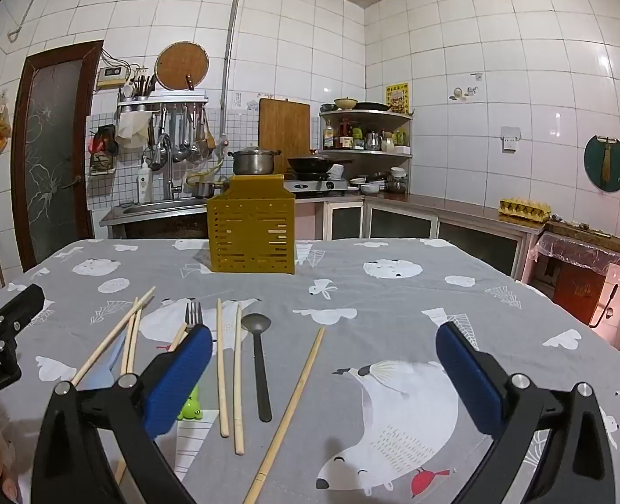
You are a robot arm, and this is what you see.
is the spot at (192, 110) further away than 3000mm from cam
No
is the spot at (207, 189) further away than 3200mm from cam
No
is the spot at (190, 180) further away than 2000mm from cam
No
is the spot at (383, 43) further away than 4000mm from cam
No
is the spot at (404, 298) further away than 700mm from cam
No
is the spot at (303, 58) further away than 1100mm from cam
Yes
